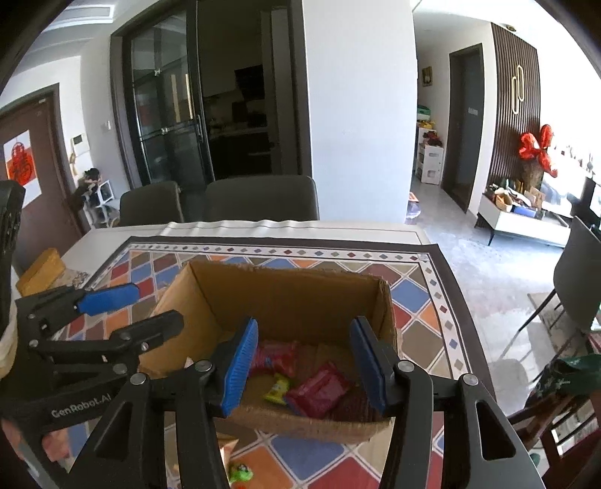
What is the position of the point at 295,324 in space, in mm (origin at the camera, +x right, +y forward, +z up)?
(-11, 293, -84)

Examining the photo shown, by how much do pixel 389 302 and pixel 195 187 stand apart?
1.76 metres

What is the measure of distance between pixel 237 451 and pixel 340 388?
0.514ft

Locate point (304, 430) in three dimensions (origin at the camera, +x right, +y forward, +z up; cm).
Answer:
(0.1, 14.9, -13.6)

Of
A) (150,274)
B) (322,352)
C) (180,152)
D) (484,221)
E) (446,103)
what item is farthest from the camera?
(446,103)

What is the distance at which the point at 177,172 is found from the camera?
153.0cm

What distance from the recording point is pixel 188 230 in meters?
0.66

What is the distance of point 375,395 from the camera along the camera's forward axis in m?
0.07

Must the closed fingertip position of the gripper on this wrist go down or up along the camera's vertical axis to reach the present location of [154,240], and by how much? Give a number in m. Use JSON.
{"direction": "up", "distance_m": 0.098}

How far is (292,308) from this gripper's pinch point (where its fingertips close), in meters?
0.15

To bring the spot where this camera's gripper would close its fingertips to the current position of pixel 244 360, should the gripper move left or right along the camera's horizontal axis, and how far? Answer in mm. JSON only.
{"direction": "left", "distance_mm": 25}

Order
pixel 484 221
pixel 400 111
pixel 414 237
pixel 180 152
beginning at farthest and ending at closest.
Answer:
pixel 484 221, pixel 180 152, pixel 400 111, pixel 414 237

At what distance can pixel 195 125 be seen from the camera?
4.156 ft

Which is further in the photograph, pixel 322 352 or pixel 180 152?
pixel 180 152

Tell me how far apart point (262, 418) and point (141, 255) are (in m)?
0.64

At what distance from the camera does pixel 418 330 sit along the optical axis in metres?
0.33

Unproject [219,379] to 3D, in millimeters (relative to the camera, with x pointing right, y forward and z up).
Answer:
(-29, 68, -41)

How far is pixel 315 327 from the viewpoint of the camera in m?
0.29

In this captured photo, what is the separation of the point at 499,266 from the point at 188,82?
9.236 ft

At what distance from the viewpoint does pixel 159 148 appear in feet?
4.66

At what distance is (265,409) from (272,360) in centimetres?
6.7

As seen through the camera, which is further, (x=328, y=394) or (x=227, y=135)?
(x=227, y=135)

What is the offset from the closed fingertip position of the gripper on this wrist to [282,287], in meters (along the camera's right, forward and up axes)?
(-0.025, 0.126, 0.005)

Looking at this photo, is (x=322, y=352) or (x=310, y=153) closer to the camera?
(x=322, y=352)

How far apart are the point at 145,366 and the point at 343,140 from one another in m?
1.29

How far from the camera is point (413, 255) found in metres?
0.49

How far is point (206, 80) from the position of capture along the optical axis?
247.4cm
